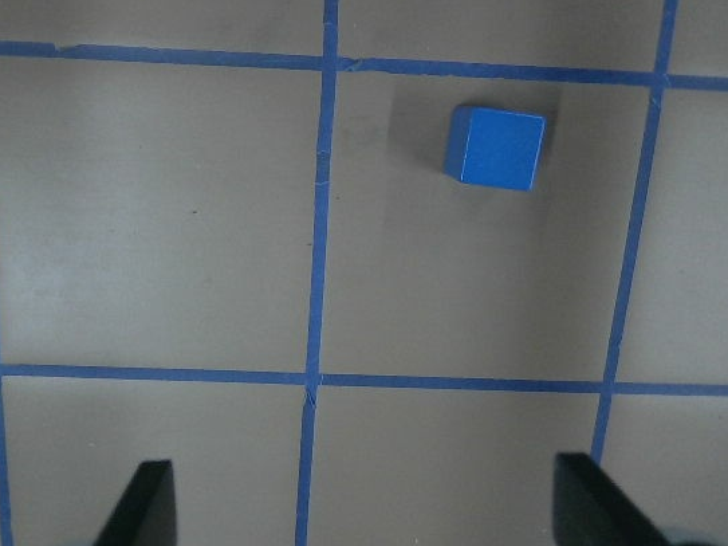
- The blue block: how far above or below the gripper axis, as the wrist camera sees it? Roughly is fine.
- Up 96 mm.
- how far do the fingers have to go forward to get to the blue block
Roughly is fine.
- 259 mm.
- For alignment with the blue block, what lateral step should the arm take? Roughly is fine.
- Right 105 mm.
